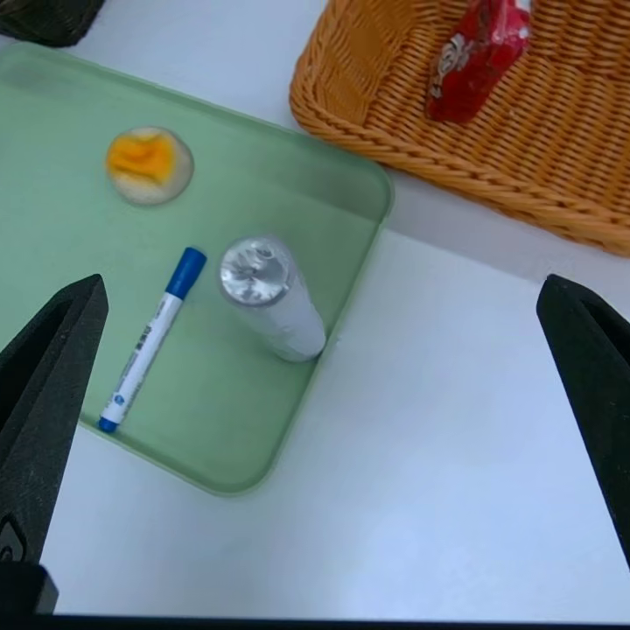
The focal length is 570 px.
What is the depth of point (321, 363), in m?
0.404
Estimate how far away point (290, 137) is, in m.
0.446
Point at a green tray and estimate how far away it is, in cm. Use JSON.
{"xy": [11, 224], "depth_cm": 46.8}
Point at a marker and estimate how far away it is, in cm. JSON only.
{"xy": [191, 265], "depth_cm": 42.2}
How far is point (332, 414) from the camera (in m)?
0.395
